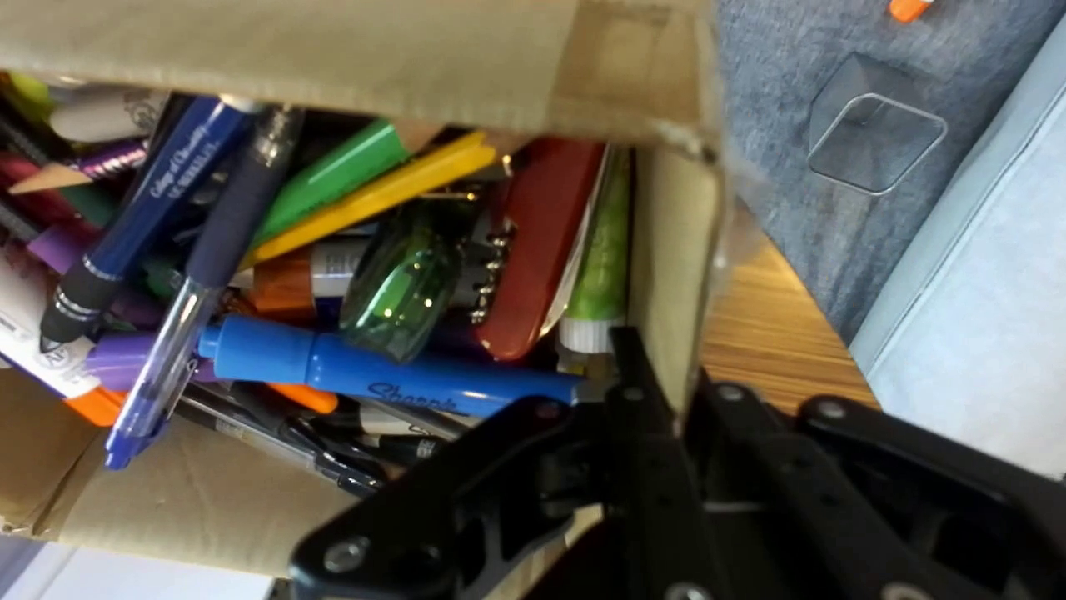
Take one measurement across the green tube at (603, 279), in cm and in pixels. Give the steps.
Physical size ≈ 4.7 cm
Edge pixels: (583, 352), (630, 186)
Apparent size = √((630 − 583)² + (352 − 186)²) = 173 px
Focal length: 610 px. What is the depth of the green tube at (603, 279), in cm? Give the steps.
Depth = focal length × physical size / apparent size = 610 × 4.7 / 173 = 16.6 cm
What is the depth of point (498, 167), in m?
0.139
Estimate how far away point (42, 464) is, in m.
0.227
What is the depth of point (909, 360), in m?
0.654
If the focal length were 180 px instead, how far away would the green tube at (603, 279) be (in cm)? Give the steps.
Depth = focal length × physical size / apparent size = 180 × 4.7 / 173 = 4.9 cm
